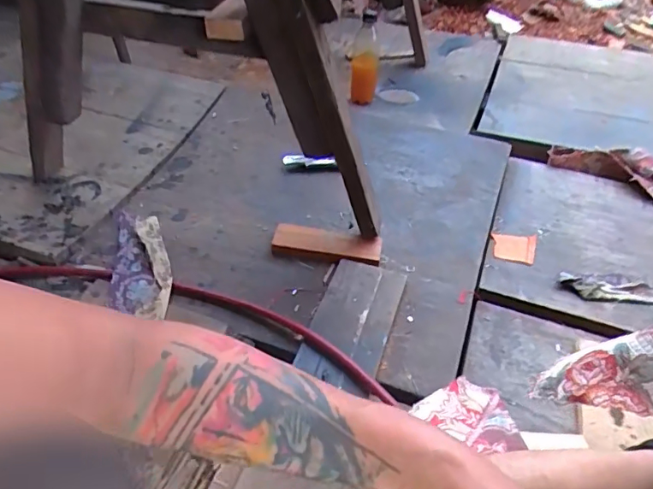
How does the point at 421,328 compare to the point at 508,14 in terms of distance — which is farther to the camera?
the point at 508,14

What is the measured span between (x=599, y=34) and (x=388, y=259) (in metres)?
1.22

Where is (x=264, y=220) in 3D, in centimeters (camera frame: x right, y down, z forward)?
(-10.7, -4.1, 87.6)

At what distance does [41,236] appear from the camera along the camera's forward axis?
80.9cm

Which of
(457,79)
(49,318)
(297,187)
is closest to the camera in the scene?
(49,318)

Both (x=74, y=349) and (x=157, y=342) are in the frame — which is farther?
(x=157, y=342)

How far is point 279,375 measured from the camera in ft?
1.04

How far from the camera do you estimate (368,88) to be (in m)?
1.21

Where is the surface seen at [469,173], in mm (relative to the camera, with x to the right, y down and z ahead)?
(263, -131, 930)

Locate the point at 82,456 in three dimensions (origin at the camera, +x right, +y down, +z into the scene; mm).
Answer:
(-265, 231, 550)

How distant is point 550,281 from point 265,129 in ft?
2.17

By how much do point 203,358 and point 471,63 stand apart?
1244 millimetres

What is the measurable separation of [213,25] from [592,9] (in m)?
1.47

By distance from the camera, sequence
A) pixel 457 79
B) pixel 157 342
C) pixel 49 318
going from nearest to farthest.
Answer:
1. pixel 49 318
2. pixel 157 342
3. pixel 457 79

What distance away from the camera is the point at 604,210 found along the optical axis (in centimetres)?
92.1

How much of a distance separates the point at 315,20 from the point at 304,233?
12.64 inches

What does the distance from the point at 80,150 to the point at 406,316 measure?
0.66 metres

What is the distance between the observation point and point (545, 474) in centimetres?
39.6

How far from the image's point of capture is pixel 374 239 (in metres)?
0.81

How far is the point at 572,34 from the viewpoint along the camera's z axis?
1.51 metres

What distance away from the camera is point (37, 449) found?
0.54 m

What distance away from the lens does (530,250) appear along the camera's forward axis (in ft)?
2.79

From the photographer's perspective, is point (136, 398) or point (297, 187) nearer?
point (136, 398)
